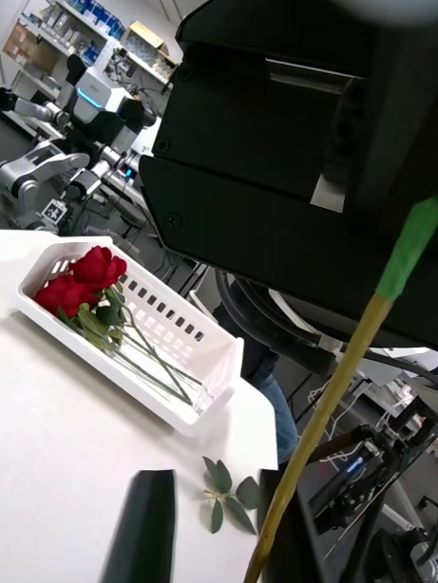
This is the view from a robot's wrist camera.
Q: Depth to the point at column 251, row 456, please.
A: 2.2 feet
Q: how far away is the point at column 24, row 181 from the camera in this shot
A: 5.9 feet
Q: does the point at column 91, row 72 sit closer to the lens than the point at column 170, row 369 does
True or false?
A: false
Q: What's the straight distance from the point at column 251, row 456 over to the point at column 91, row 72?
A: 6.6 feet
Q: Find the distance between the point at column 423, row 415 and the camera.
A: 3.3 feet
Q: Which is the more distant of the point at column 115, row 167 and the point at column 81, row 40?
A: the point at column 81, row 40
